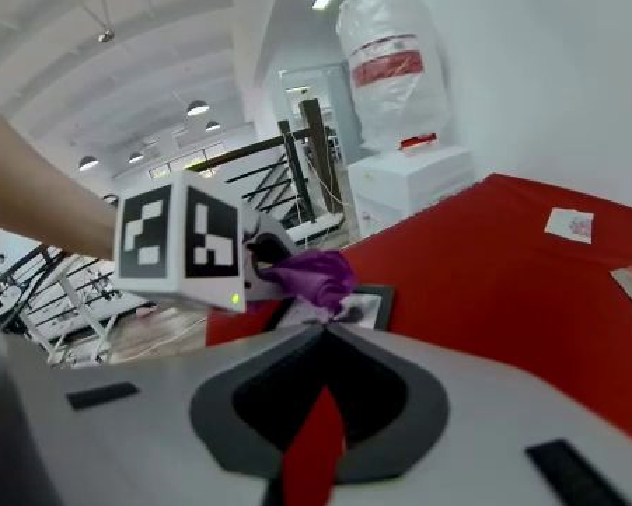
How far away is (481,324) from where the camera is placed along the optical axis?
0.200 m

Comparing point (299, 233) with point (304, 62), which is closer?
point (299, 233)

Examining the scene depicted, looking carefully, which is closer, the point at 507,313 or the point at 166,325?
the point at 507,313

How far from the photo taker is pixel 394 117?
0.443 meters

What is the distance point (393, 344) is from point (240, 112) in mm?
5532

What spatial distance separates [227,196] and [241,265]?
1.94 inches

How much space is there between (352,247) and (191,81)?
5551 mm

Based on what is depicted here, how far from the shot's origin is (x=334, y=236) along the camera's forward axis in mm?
2101

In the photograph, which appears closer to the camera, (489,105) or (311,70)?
(489,105)

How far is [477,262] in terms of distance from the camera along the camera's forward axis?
0.890ft

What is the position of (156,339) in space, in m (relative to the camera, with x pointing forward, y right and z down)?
(1.498, -1.312, 0.759)

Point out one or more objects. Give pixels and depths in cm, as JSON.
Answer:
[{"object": "cloth", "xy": [313, 274], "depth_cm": 22.6}]

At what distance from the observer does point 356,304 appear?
274mm

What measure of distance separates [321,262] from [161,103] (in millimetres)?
5868

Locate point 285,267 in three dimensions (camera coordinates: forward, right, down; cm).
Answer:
(24.5, -3.6, 1.7)

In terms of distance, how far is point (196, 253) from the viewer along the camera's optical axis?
107mm

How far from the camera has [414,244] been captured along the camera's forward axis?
0.356 m

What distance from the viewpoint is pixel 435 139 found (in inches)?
18.72
